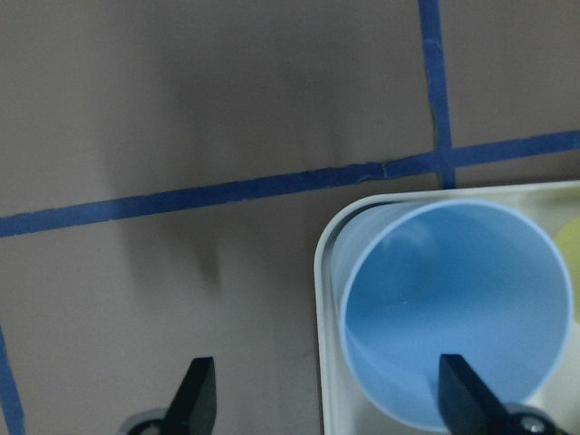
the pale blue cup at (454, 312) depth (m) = 0.186
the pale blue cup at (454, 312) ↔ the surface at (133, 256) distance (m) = 0.154
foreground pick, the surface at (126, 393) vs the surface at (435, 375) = surface at (435, 375)
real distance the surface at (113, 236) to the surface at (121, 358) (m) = 0.063
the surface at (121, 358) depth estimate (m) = 0.213
